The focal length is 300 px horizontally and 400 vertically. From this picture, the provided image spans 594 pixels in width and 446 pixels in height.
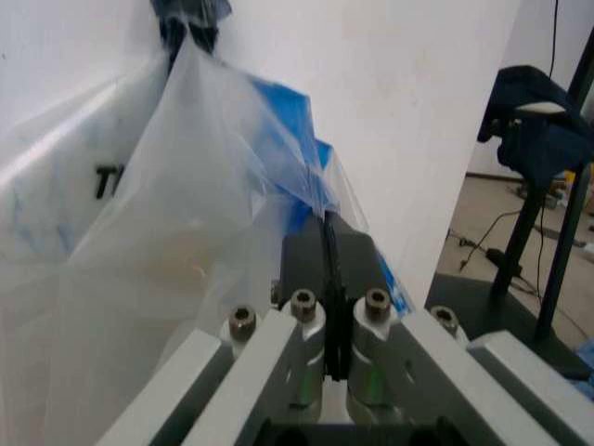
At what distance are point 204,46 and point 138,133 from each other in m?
0.08

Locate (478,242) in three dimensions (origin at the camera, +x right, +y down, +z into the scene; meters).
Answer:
(1.142, 0.077, 1.863)

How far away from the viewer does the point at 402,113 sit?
43.5 centimetres

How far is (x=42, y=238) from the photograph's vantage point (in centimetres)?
25.0

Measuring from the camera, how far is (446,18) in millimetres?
419

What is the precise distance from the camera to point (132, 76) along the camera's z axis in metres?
0.26

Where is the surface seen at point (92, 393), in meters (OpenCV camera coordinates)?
(-0.208, 0.130, 0.310)

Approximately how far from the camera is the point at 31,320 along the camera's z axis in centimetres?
26.6

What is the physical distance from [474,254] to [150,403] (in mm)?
2027

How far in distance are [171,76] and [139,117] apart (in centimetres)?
3.9

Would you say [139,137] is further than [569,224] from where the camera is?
No

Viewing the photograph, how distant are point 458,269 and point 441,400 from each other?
179.0 cm

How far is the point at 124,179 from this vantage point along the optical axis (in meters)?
0.28

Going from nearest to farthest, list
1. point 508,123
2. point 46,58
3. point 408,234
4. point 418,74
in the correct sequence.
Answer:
point 46,58
point 418,74
point 408,234
point 508,123

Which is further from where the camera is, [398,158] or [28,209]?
[398,158]

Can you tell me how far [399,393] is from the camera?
0.251 ft

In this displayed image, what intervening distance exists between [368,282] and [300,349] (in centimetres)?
2.8

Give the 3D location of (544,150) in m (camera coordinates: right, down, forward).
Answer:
(0.700, -0.158, 0.839)

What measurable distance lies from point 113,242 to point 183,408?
0.27 m

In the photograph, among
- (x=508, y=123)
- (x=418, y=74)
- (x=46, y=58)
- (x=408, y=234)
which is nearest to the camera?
(x=46, y=58)

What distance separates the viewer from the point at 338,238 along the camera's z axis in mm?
112

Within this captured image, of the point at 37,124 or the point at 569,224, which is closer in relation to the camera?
the point at 37,124

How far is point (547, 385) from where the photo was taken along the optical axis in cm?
6.2
